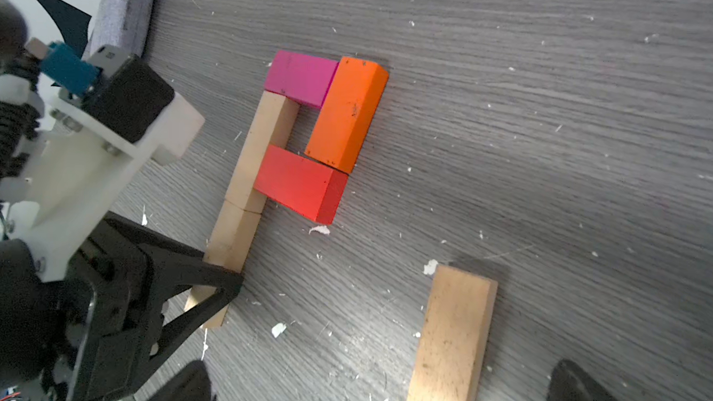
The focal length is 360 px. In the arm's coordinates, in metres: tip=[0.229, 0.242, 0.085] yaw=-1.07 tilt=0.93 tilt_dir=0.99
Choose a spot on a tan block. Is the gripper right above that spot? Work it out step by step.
Tan block: pixel (456, 325)
Spot straight below the gripper: (467, 351)
Offset right in the image ≈ -0.005 m
Offset up in the image ≈ 0.008 m
Image right, in the arm's axes = (cos(yaw), sin(yaw)) = (cos(-1.07), sin(-1.07)) = (0.480, -0.877)
Image up, in the arm's axes = (-sin(yaw), cos(yaw)) = (0.877, 0.480)
Move = offset right · image right + offset up · image up = -0.005 · (0.480, -0.877) + 0.008 · (0.877, 0.480) = (0.005, 0.008) m
Target = tip + move = (0.229, 0.242) + (0.005, 0.008) = (0.234, 0.250) m
Length of the move = √(0.005² + 0.008²) = 0.009 m
Lined up (within 0.02 m)? 0.009 < 0.02, so yes
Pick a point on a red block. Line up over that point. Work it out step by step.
Red block: pixel (296, 181)
Spot straight below the gripper: (467, 351)
Offset right in the image ≈ -0.099 m
Offset up in the image ≈ 0.079 m
Image right, in the arm's axes = (cos(yaw), sin(yaw)) = (cos(-1.07), sin(-1.07)) = (0.480, -0.877)
Image up, in the arm's axes = (-sin(yaw), cos(yaw)) = (0.877, 0.480)
Move = offset right · image right + offset up · image up = -0.099 · (0.480, -0.877) + 0.079 · (0.877, 0.480) = (0.022, 0.125) m
Target = tip + move = (0.229, 0.242) + (0.022, 0.125) = (0.251, 0.367) m
Length of the move = √(0.022² + 0.125²) = 0.127 m
Lined up before moving (within 0.02 m)? 0.127 ≥ 0.02, so no
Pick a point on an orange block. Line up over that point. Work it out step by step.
Orange block: pixel (360, 77)
Spot straight below the gripper: (467, 351)
Offset right in the image ≈ -0.053 m
Offset up in the image ≈ 0.130 m
Image right, in the arm's axes = (cos(yaw), sin(yaw)) = (cos(-1.07), sin(-1.07)) = (0.480, -0.877)
Image up, in the arm's axes = (-sin(yaw), cos(yaw)) = (0.877, 0.480)
Move = offset right · image right + offset up · image up = -0.053 · (0.480, -0.877) + 0.130 · (0.877, 0.480) = (0.089, 0.109) m
Target = tip + move = (0.229, 0.242) + (0.089, 0.109) = (0.318, 0.351) m
Length of the move = √(0.089² + 0.109²) = 0.141 m
Lined up before moving (within 0.02 m)? 0.141 ≥ 0.02, so no
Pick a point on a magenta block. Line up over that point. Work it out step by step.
Magenta block: pixel (300, 77)
Spot straight below the gripper: (467, 351)
Offset right in the image ≈ -0.101 m
Offset up in the image ≈ 0.145 m
Image right, in the arm's axes = (cos(yaw), sin(yaw)) = (cos(-1.07), sin(-1.07)) = (0.480, -0.877)
Image up, in the arm's axes = (-sin(yaw), cos(yaw)) = (0.877, 0.480)
Move = offset right · image right + offset up · image up = -0.101 · (0.480, -0.877) + 0.145 · (0.877, 0.480) = (0.079, 0.158) m
Target = tip + move = (0.229, 0.242) + (0.079, 0.158) = (0.308, 0.400) m
Length of the move = √(0.079² + 0.158²) = 0.177 m
Lined up before moving (within 0.02 m)? 0.177 ≥ 0.02, so no
